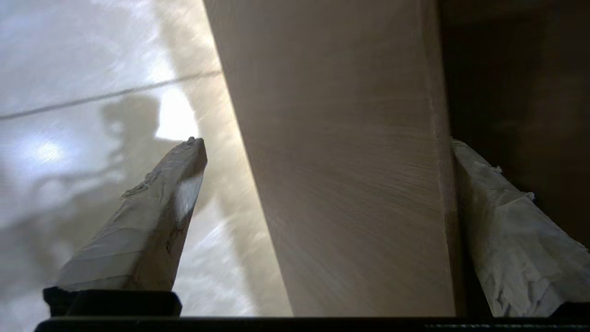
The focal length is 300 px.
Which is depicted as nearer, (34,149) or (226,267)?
(34,149)

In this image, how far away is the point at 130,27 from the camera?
41.6 cm

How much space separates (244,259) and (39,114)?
378mm

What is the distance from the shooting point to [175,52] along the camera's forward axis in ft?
1.44

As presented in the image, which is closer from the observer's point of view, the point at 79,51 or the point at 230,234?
the point at 79,51

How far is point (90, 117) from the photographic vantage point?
423 mm

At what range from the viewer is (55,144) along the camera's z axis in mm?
416

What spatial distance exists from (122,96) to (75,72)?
6.4 cm

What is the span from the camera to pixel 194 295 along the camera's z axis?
52.0 centimetres

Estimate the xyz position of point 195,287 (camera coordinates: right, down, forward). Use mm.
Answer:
(-178, 213, 517)

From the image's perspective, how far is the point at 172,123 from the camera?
45.6 centimetres

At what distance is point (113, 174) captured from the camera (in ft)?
1.46

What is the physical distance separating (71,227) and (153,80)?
0.839ft

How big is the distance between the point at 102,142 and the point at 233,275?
1.005 feet

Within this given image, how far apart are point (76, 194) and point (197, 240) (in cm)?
19.1

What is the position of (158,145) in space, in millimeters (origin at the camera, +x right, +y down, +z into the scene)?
(-213, -32, 456)

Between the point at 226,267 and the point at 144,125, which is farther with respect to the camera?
the point at 226,267

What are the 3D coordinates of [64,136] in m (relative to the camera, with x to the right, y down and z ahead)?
(-0.331, -0.042, 0.418)

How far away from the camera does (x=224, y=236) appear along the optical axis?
51.5cm

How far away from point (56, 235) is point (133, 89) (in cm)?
24.9

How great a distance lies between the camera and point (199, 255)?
508mm
